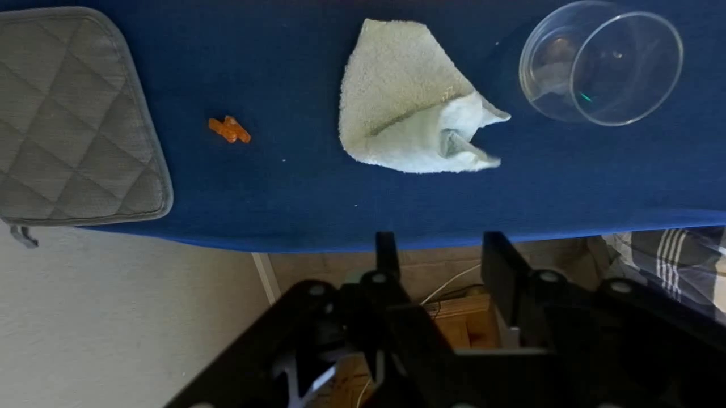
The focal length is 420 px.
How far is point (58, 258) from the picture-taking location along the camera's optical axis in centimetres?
71.0

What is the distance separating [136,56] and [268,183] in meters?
0.166

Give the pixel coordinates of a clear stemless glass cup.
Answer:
(629, 74)

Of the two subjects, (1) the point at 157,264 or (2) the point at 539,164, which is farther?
(1) the point at 157,264

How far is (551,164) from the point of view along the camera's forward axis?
40.8cm

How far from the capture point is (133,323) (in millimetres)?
863

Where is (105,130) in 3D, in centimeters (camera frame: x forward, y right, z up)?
(40.6, -25.3, 7.4)

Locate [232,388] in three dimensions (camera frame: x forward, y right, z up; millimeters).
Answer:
(83, -27, -37)

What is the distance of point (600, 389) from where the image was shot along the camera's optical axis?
7.4cm

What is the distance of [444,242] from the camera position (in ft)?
1.482

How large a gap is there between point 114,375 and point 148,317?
0.139 m

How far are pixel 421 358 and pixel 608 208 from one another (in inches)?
16.37

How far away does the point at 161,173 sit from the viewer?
1.382 ft

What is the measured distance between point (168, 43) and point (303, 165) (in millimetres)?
162

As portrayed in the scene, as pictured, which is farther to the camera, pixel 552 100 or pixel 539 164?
pixel 539 164

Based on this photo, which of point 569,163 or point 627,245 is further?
point 627,245

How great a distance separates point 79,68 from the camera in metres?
0.385

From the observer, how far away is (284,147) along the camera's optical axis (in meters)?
0.411
